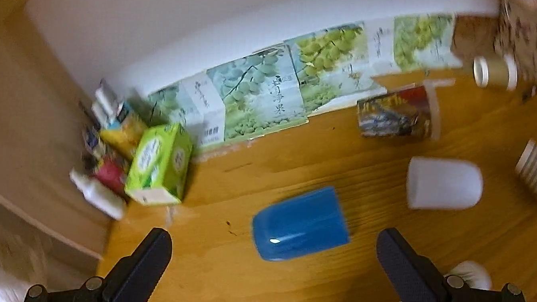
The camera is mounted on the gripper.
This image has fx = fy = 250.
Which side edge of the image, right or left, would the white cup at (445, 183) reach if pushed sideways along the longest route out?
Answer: left
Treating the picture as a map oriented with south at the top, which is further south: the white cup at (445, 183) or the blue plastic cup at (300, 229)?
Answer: the white cup
